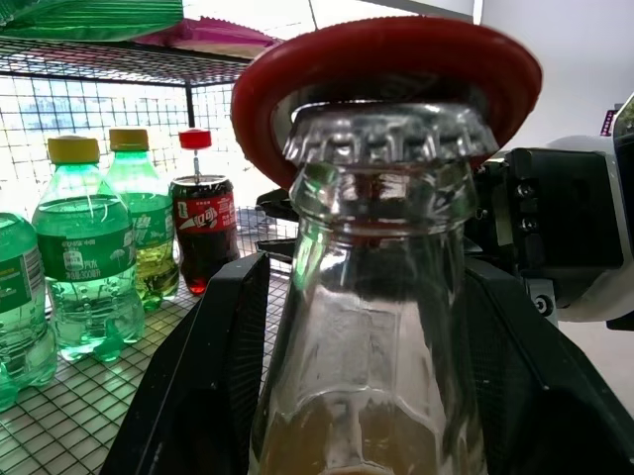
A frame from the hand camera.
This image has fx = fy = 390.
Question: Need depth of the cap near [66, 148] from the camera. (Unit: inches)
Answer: 10.3 in

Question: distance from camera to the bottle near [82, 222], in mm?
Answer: 259 mm

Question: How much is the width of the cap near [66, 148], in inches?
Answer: 0.7 in

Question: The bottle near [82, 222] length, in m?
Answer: 0.165 m

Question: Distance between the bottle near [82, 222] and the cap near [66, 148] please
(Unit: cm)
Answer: 5.2 cm

